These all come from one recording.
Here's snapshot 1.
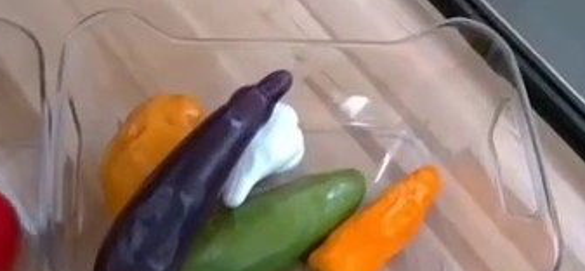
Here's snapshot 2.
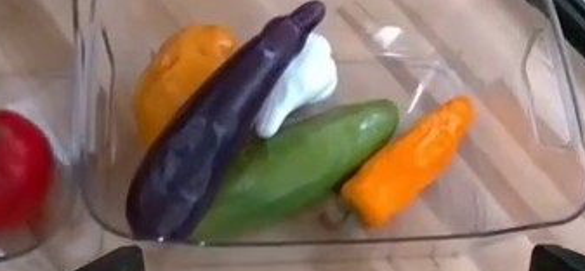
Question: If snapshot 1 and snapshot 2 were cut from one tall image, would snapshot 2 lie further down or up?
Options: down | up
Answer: down

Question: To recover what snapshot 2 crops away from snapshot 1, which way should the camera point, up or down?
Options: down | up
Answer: up

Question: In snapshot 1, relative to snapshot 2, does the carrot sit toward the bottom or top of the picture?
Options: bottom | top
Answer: bottom

